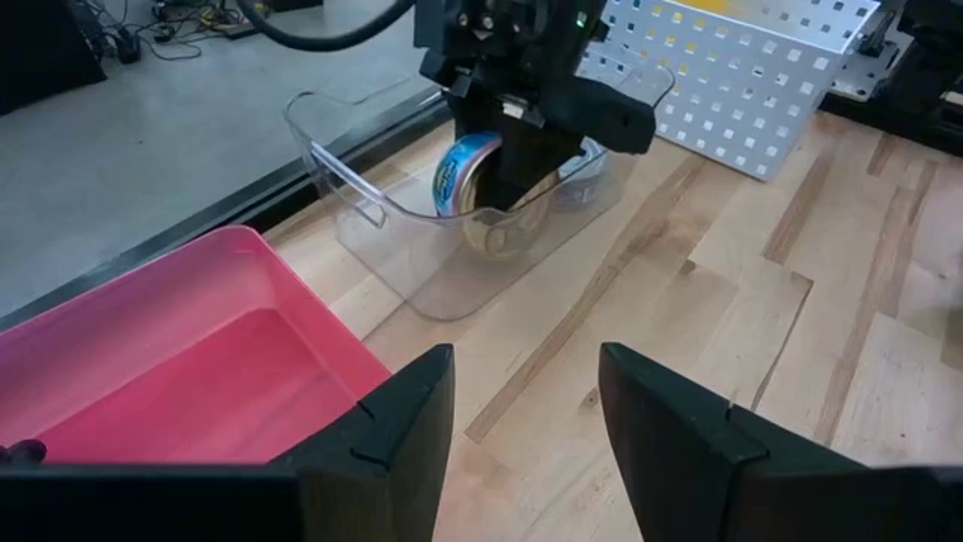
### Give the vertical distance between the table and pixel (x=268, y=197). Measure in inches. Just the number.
0.6

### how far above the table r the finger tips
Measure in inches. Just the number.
7.2

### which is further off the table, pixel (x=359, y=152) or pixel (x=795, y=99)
pixel (x=795, y=99)

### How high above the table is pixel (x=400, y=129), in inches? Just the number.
0.6

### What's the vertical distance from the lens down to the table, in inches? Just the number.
10.9

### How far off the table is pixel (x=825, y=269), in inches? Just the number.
0.0

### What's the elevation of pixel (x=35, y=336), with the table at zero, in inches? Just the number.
2.3

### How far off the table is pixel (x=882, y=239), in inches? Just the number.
0.0

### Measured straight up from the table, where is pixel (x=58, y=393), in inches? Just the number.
0.6

